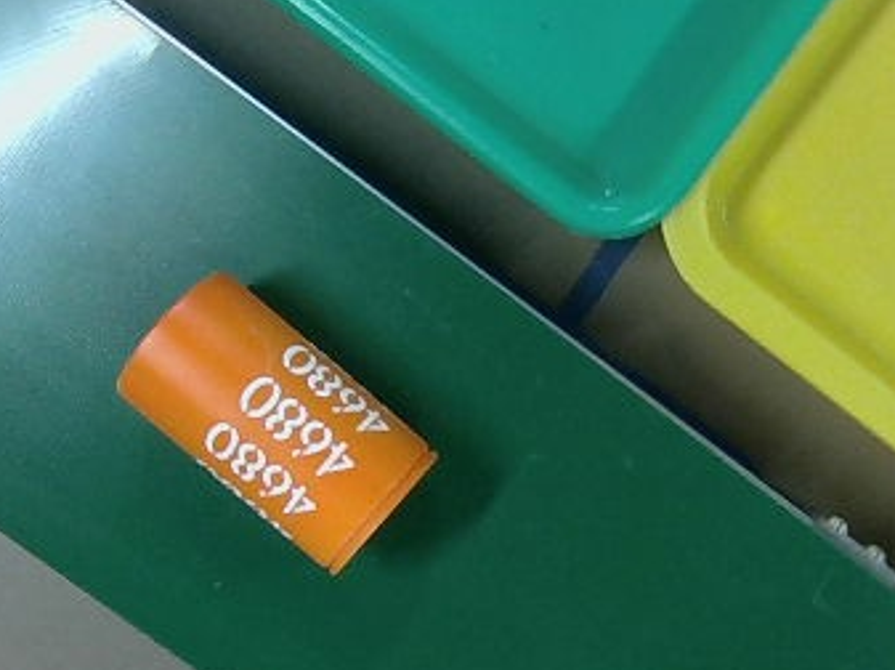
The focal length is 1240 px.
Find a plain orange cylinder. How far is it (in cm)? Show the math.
Position in the image: (224, 376)
Endpoints: (160, 320), (387, 516)
Apparent size = sqrt((387 - 160)^2 + (516 - 320)^2) = 300 px
Real size: about 8.3 cm
Depth = focal length * real size / apparent size = 1240 * 8.3 / 300 = 34.3 cm
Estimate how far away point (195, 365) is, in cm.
33.9
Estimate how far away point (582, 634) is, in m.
0.380
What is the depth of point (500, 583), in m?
0.379
